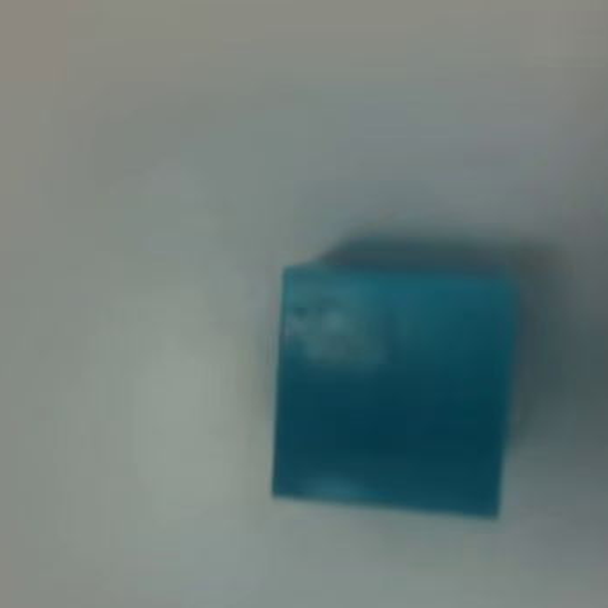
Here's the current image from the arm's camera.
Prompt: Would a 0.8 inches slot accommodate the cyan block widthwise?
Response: Nope.

